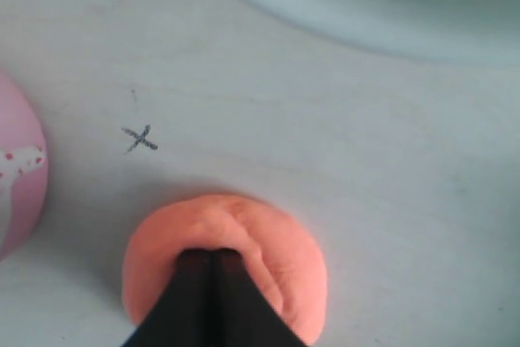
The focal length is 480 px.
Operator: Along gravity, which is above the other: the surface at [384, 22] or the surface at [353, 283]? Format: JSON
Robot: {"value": "surface at [384, 22]"}
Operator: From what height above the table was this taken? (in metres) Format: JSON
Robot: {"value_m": 0.117}
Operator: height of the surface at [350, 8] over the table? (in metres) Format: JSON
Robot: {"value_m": 0.050}
